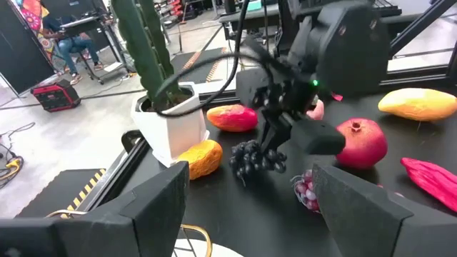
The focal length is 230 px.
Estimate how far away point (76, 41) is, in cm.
351.3
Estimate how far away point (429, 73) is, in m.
0.542
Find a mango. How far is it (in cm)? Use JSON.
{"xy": [232, 118], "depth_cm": 50.9}
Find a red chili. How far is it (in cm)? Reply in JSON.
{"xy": [432, 178], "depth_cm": 32.0}
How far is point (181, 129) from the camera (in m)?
0.433
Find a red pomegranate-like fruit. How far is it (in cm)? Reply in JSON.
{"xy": [364, 152], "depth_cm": 34.1}
